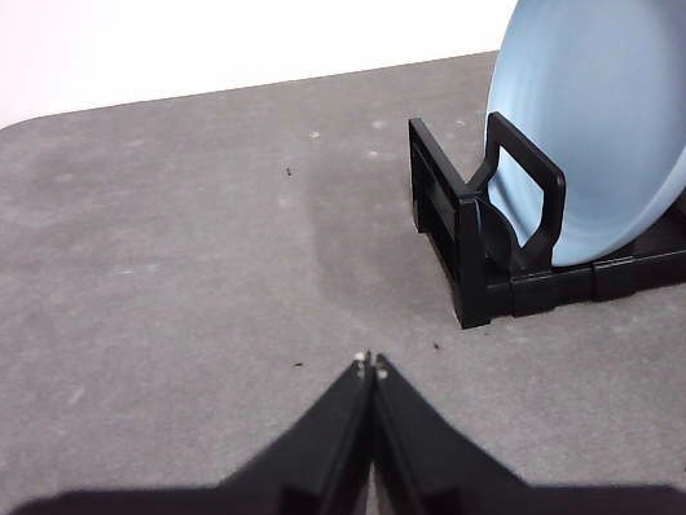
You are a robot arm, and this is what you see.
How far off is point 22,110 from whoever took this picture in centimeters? About 73.9 cm
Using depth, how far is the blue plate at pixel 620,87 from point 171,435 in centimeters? About 29.2 cm
